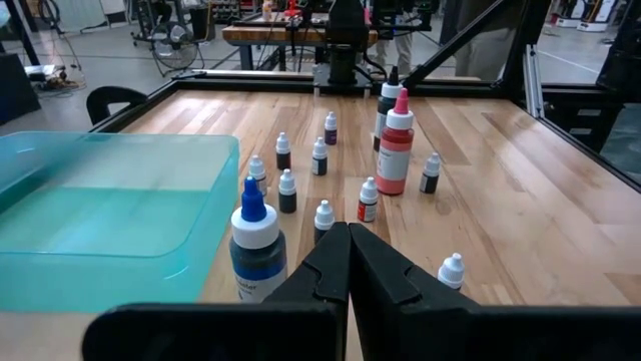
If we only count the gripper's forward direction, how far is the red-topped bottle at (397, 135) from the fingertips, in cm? 24.5 centimetres.
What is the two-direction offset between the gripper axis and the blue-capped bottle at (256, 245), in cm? Left 4.8 centimetres and down 4.0 centimetres.
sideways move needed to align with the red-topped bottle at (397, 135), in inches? Right 2.7 inches.
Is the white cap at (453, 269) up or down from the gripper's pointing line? Down.
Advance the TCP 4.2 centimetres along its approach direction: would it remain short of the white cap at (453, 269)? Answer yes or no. Yes.
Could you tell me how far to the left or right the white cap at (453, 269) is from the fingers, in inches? Right 3.3 inches.
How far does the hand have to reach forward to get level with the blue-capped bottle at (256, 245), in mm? 64 millimetres.
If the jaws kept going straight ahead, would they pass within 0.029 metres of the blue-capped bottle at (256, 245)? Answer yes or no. No.
